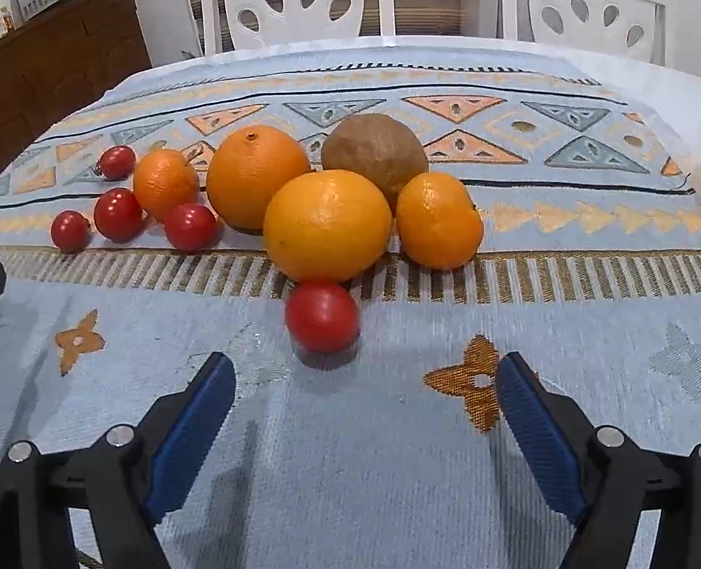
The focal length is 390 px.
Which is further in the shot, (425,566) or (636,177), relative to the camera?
(636,177)

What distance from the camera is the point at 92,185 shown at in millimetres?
274

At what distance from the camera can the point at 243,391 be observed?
152 millimetres

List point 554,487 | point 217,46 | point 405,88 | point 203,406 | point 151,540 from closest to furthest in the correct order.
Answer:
1. point 151,540
2. point 554,487
3. point 203,406
4. point 405,88
5. point 217,46

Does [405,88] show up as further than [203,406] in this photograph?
Yes

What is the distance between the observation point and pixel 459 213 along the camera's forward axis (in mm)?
160

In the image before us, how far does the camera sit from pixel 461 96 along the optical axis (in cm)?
28.3

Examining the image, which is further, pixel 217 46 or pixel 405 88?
pixel 217 46

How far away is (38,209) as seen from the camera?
0.869 ft

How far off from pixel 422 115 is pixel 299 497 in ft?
0.86

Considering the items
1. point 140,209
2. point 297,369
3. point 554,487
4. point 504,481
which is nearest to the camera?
point 554,487

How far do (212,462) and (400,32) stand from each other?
1815 mm

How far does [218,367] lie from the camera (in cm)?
10.6

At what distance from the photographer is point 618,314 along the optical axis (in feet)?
0.49

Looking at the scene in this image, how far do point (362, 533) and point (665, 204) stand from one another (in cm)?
25.7

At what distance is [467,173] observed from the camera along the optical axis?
0.23 meters

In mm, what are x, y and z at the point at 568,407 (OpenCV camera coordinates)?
(52, 31, 81)

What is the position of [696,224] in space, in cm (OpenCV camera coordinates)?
(22.3, -3.3, 17.6)

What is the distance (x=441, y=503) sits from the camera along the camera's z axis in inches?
4.53

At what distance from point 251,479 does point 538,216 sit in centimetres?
19.1

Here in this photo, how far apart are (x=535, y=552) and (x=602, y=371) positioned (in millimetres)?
79

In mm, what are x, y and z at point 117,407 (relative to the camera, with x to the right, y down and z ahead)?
(-106, 58, 149)

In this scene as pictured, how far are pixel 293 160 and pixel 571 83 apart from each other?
30.7 centimetres
